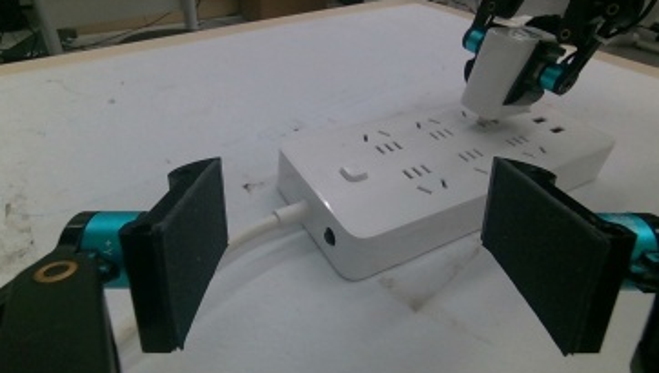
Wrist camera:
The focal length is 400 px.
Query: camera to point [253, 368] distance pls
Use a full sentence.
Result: The camera depth at point [253, 368] is 0.154 m.
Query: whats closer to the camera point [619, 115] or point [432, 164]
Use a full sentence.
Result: Of point [619, 115] and point [432, 164], the lower depth value goes to point [432, 164].
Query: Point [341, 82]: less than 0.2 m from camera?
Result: No.
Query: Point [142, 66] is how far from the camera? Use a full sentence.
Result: In this image, the depth of point [142, 66] is roughly 0.365 m.
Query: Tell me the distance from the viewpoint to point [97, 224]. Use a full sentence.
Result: The distance from the camera to point [97, 224] is 0.079 m.
